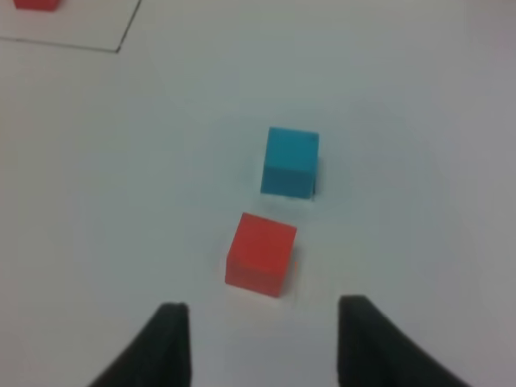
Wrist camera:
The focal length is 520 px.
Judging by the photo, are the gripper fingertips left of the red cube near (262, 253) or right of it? left
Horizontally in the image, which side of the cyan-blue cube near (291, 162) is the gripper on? left
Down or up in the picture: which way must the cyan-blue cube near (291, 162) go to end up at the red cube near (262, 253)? down
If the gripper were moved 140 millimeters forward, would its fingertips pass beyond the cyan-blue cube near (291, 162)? Nope.
